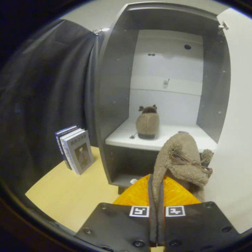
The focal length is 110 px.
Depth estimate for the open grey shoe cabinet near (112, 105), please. It's about 35.6 cm away.
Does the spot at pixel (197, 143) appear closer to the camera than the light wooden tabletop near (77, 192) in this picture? Yes
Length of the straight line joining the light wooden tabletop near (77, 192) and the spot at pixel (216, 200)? Looks like 57.1 cm.
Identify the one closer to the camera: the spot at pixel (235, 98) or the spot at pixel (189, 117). Going with the spot at pixel (235, 98).
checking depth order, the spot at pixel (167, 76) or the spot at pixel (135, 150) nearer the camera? Closer: the spot at pixel (167, 76)
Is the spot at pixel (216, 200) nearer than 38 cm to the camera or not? Yes
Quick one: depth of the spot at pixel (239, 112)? I'd estimate 15.7 cm.
